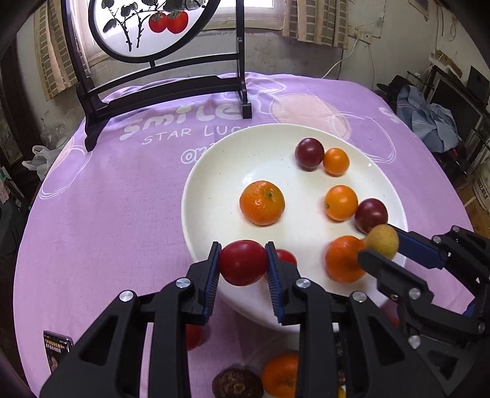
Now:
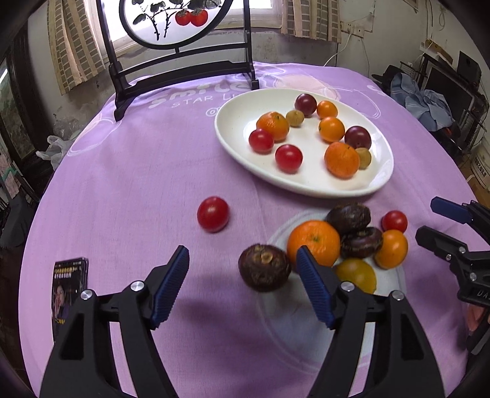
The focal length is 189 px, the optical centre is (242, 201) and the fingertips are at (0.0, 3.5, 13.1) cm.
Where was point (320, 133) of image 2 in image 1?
[326, 209]
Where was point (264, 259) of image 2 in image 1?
[236, 389]
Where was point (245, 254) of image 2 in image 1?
[217, 381]
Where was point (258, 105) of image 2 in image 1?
[247, 152]
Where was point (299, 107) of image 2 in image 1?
[301, 157]
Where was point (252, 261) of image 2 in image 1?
[224, 391]
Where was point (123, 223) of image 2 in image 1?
[96, 309]
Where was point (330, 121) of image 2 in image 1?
[341, 193]
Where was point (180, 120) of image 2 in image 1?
[149, 168]
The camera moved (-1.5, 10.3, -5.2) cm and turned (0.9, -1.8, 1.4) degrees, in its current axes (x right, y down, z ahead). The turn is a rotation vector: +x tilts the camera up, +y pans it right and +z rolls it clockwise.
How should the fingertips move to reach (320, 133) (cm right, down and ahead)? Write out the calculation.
Match in image 1: (326, 209)
Lens distortion: too large to triangulate
Estimated depth ≈ 23.8 cm
Right of the camera ≈ 11.1 cm
Down from the camera ≈ -9.6 cm
From the fingertips = (right, down, depth) − fingertips = (11.1, -9.6, 23.8) − (0.0, 3.5, 13.1) = (11.1, -13.1, 10.7) cm
Is that point where the fingertips would close? no
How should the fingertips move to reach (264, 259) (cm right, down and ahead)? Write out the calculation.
Match in image 1: (236, 389)
Lens distortion: too large to triangulate
Estimated depth ≈ 14.1 cm
Right of the camera ≈ 1.7 cm
Down from the camera ≈ 4.5 cm
From the fingertips = (right, down, depth) − fingertips = (1.7, 4.5, 14.1) − (0.0, 3.5, 13.1) = (1.7, 1.0, 1.0) cm
Is that point where the fingertips would close? maybe
